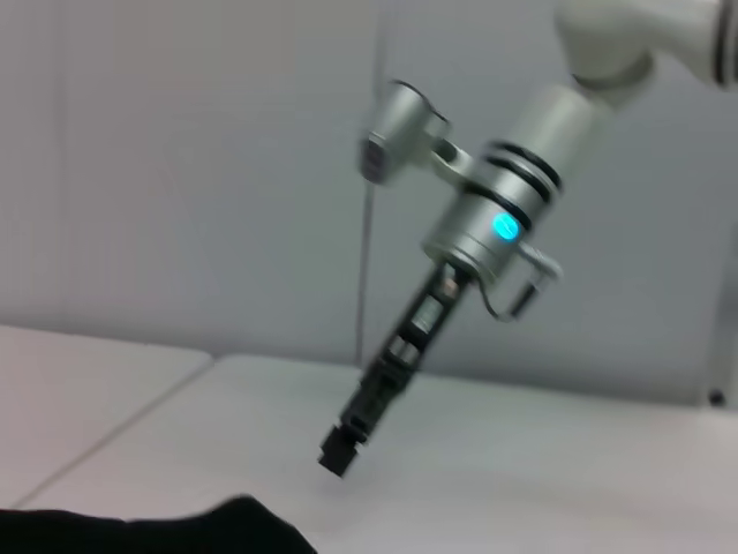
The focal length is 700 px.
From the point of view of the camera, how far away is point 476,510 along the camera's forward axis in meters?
0.523

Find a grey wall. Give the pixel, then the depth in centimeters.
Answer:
[174,174], 83.7 centimeters

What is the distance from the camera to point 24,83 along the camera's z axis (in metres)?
0.848

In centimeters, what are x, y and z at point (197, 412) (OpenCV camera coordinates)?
(-15.6, 12.6, 67.3)

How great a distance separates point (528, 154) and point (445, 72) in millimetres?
303

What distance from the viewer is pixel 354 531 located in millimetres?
488

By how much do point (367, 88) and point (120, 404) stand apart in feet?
1.370

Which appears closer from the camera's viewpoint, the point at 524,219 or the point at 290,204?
the point at 524,219

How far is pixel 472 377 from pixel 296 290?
0.755 feet

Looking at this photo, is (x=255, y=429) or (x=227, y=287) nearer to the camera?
(x=255, y=429)

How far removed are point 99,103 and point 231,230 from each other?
21.4 cm

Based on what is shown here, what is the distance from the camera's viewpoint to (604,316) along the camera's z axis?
30.30 inches

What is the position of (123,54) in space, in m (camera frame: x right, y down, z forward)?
(-0.274, -0.262, 0.820)

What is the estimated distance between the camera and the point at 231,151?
0.818 meters

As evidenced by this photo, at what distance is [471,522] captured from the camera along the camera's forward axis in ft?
1.662

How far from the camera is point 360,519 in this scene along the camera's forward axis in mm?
503

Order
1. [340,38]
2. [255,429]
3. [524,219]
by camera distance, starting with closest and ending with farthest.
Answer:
[524,219], [255,429], [340,38]

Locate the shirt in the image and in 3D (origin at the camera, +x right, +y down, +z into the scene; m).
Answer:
[162, 533], at (-0.130, 0.165, 0.463)

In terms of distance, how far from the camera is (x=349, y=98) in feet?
2.555
